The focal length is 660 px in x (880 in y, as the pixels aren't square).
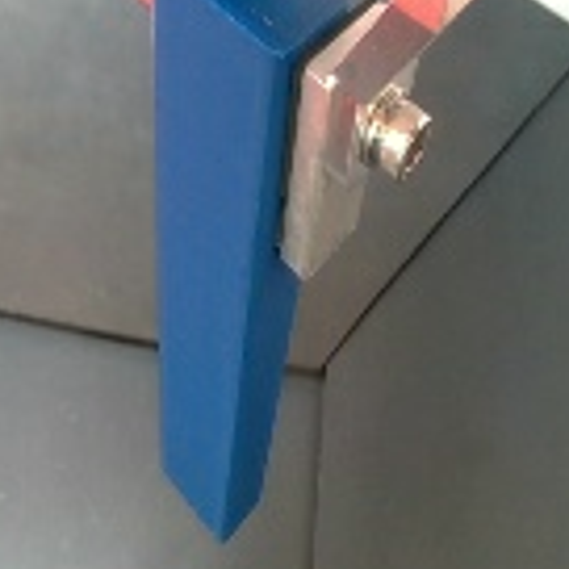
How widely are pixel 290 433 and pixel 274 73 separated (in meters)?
0.284

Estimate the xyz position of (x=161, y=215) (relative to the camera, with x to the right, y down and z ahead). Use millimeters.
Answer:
(-30, -13, 159)

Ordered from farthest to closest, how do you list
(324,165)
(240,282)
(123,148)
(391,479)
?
1. (123,148)
2. (391,479)
3. (240,282)
4. (324,165)

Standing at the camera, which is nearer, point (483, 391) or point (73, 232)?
point (483, 391)

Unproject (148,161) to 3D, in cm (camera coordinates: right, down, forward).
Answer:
(-8.1, -5.5, 38.2)

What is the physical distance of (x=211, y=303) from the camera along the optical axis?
0.158 m

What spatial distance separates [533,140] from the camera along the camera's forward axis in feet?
1.191

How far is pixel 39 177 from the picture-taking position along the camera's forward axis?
384 mm

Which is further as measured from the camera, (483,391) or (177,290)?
(483,391)

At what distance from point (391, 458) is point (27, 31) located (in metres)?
0.275

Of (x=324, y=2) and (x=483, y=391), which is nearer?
(x=324, y=2)

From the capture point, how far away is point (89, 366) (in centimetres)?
39.0

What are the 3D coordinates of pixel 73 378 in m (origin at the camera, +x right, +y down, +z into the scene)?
(-0.128, 0.043, 0.384)

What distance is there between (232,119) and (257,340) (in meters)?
0.050

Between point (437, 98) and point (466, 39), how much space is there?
2.8 centimetres

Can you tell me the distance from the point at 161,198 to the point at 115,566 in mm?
225

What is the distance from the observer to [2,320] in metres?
0.399

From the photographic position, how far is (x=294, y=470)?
0.370 m

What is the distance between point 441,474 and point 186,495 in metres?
0.133

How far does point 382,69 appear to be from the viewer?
11.5 centimetres

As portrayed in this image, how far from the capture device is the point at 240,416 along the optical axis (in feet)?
0.581

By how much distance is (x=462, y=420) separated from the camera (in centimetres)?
31.5

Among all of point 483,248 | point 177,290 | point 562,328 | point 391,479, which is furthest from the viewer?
point 483,248
